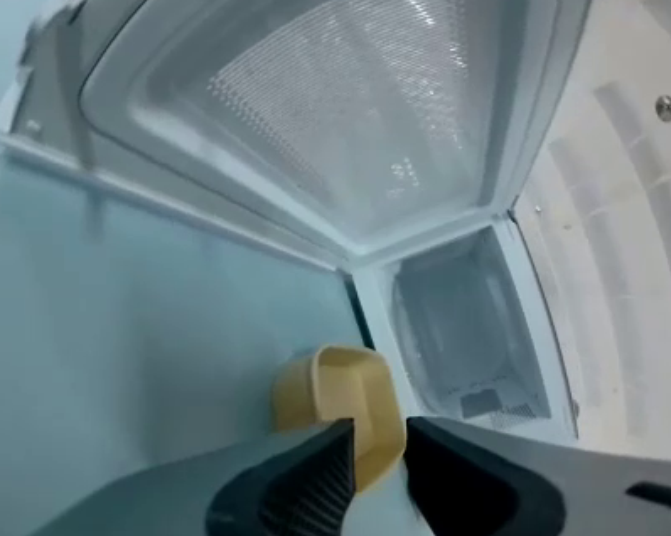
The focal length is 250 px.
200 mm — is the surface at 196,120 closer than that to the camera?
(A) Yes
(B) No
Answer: A
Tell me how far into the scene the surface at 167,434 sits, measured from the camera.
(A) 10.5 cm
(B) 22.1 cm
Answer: A
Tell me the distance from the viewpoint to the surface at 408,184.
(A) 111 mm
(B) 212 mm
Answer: B
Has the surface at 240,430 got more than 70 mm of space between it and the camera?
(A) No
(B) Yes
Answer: B
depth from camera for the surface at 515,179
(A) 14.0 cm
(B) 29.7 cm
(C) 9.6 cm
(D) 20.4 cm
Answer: D
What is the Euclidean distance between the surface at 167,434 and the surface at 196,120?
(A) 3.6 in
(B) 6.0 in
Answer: B
